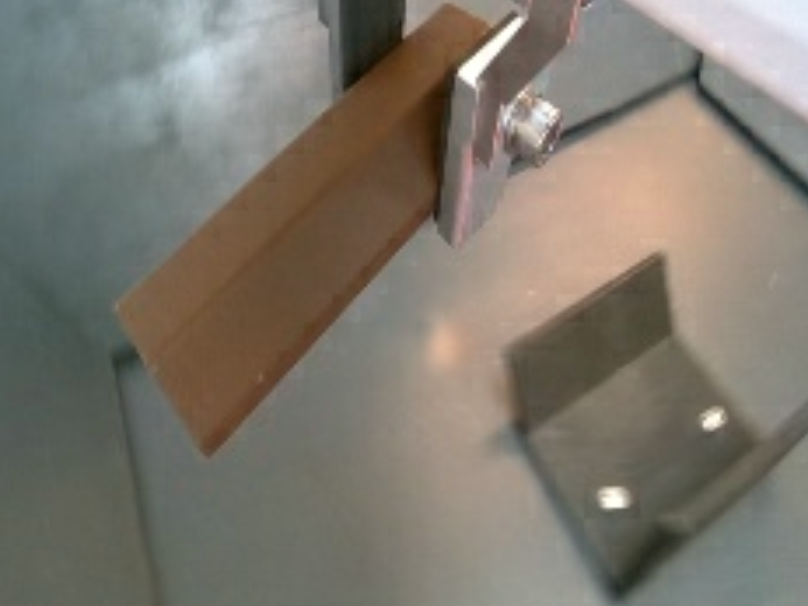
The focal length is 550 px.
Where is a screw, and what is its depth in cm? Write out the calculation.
Location: (533, 124)
Edge pixels: (506, 109), (555, 148)
Apparent size = sqrt((555 - 506)**2 + (148 - 109)**2) = 63 px
Real size ~ 1.3 cm
Distance from the camera = focal length * real size / apparent size = 550 * 1.3 / 63 = 11.3 cm
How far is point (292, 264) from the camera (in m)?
0.123
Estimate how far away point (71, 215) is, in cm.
32.5
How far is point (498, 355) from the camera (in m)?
0.346
